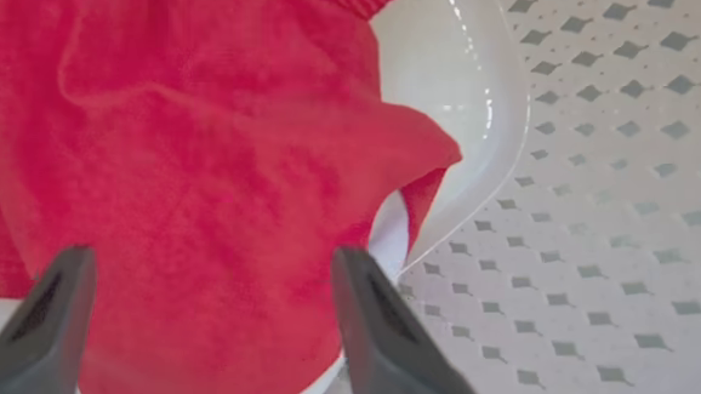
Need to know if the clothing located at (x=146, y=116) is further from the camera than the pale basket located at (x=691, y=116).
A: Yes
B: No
B: No
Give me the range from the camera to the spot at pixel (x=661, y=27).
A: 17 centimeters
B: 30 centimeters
A: 17 centimeters
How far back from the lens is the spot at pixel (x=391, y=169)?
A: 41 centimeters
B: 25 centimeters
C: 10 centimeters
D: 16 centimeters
D: 16 centimeters
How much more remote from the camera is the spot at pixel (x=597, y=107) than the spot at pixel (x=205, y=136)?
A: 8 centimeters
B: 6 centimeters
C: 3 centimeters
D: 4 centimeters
D: 4 centimeters
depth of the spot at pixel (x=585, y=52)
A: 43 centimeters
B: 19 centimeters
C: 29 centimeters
B: 19 centimeters
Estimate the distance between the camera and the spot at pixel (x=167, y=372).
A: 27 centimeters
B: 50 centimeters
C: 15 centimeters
C: 15 centimeters
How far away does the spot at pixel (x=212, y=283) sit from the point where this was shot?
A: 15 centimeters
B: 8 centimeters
A: 15 centimeters
